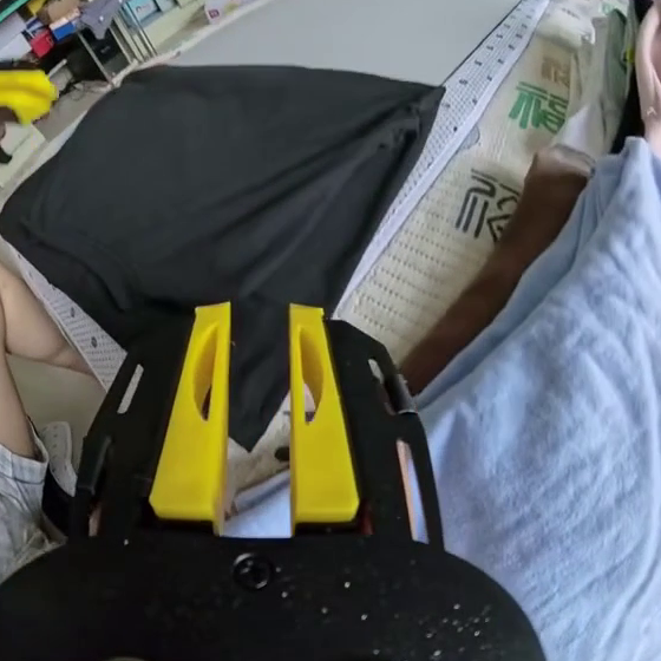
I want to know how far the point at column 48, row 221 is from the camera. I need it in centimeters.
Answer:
28.5 centimeters
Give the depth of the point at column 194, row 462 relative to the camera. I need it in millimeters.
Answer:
64 millimeters
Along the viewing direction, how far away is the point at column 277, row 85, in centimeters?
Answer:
30.6 centimeters
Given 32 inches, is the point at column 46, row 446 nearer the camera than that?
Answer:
yes
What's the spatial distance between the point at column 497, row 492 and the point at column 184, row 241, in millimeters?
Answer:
273 millimeters
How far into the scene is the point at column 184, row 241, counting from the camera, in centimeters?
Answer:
25.1 centimeters
